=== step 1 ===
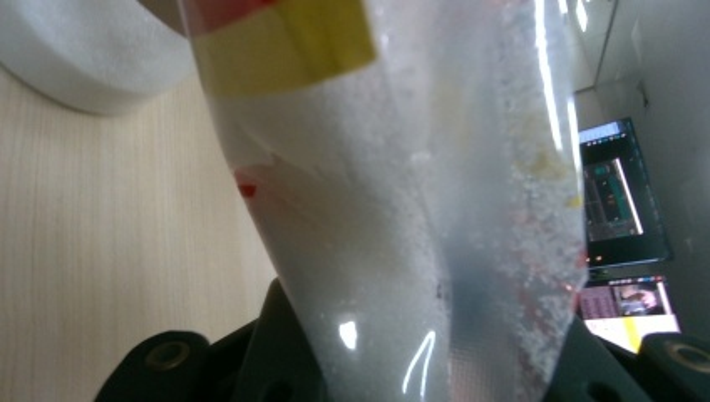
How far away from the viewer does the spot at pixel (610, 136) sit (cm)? From where the picture was taken, the spot at pixel (610, 136) is about 189.9 cm away.
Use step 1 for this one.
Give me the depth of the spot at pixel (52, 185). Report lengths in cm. The spot at pixel (52, 185) appears at a camera distance of 15.3 cm.
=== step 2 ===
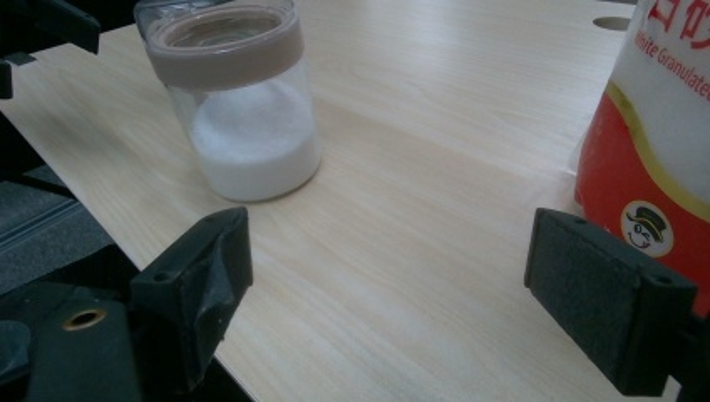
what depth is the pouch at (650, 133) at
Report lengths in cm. Seen from the camera, the pouch at (650, 133) lies at a depth of 13.4 cm.
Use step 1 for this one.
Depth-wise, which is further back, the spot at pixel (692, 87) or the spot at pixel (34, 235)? Measured from the camera, the farther of the spot at pixel (692, 87) and the spot at pixel (34, 235) is the spot at pixel (692, 87).
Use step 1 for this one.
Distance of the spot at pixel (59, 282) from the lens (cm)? The distance from the camera to the spot at pixel (59, 282) is 14.8 cm.
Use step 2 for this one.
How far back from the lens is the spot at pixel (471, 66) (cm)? Seen from the camera, the spot at pixel (471, 66) lies at a depth of 34.0 cm.
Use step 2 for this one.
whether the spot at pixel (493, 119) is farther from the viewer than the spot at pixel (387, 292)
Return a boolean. True
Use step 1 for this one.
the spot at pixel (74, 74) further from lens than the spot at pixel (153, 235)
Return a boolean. False
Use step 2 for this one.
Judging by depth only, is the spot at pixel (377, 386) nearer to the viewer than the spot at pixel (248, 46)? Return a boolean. True
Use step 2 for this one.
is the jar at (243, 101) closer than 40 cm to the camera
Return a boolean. True
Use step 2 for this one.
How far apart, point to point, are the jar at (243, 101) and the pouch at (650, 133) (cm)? The straight-line distance between the jar at (243, 101) and the pouch at (650, 133) is 17.5 cm.
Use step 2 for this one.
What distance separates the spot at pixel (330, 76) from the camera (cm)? The camera sees the spot at pixel (330, 76) at a depth of 35.1 cm.
